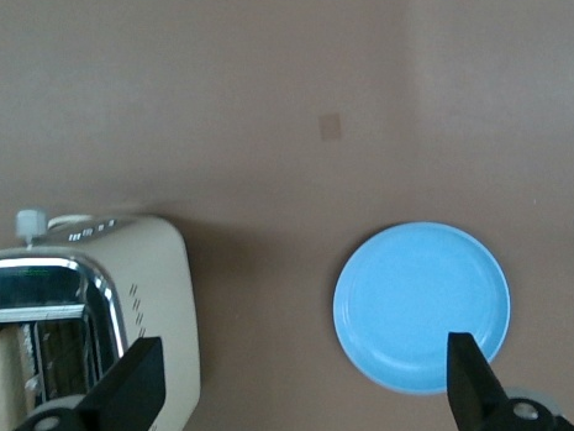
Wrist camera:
Which way must the camera pan, left or right, for the blue plate @ (422, 282) to arrive at the middle of the frame?
Right
Tapping the toaster on its left edge sends it which way, toward the centre or away from the centre of the image?
Toward the centre
Which side border of the image, left or right, has more space between it and the toaster?
Right
To slide the blue plate @ (422, 282) to the nearest side edge of the photo, which way should it move, right or left?
Right
